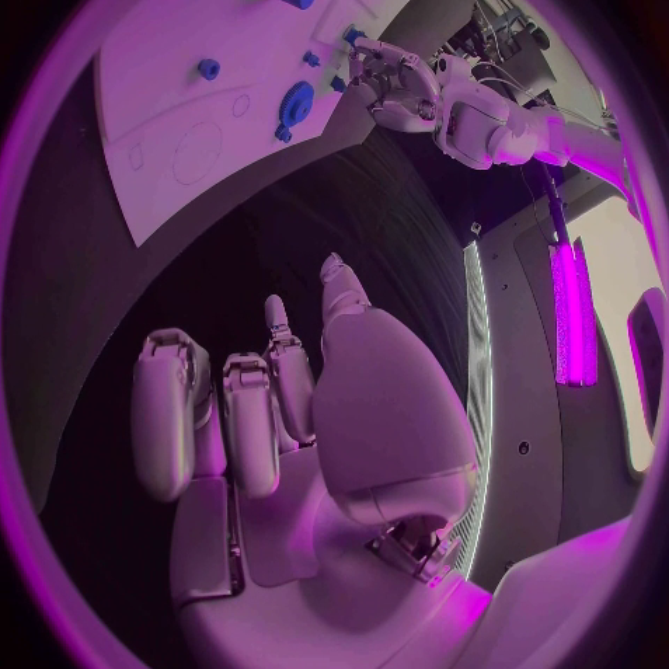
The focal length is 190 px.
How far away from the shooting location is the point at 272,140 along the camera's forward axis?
0.231 meters

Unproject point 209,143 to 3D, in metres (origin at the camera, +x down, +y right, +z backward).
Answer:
(-0.167, -0.134, -0.138)

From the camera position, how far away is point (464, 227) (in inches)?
100.22

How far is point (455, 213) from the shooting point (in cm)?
246.7

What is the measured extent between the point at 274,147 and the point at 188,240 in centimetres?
18.5

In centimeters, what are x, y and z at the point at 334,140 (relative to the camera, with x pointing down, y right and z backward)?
(-44.2, 0.3, -43.5)

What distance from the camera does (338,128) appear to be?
0.386 meters

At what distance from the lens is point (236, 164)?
206 mm

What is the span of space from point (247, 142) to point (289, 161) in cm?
18.1

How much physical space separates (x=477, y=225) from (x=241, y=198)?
3518 mm

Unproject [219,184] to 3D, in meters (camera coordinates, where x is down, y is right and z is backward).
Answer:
(-0.173, -0.164, -0.209)

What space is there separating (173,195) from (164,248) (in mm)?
75

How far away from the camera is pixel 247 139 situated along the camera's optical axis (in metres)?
0.184

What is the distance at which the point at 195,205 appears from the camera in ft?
0.636

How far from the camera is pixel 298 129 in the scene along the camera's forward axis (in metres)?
0.261

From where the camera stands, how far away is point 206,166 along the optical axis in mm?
160
